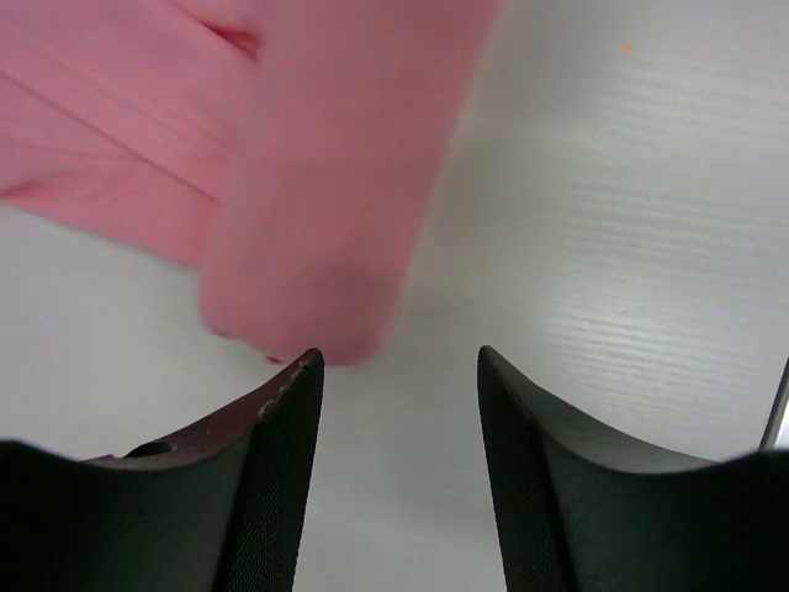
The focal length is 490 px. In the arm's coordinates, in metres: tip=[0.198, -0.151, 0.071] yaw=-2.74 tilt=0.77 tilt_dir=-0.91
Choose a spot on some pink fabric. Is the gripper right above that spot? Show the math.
Pink fabric: at (253, 141)
Where the gripper would land: (433, 321)
Error right in the picture ~ -0.073 m
Error up in the picture ~ 0.077 m
Picture right, in the arm's axes = (cos(yaw), sin(yaw)) = (cos(-2.74), sin(-2.74)) = (-0.920, -0.391)
Picture up, in the arm's axes = (-sin(yaw), cos(yaw)) = (0.391, -0.920)
Move = error right * picture right + error up * picture up = -0.073 * (-0.920, -0.391) + 0.077 * (0.391, -0.920) = (0.097, -0.042) m
New position = tip + move = (0.198, -0.151) + (0.097, -0.042) = (0.295, -0.193) m
Length of the move = sqrt(0.097**2 + (-0.042)**2) = 0.106 m
Lined up (within 0.02 m)? 0.106 >= 0.02, so no
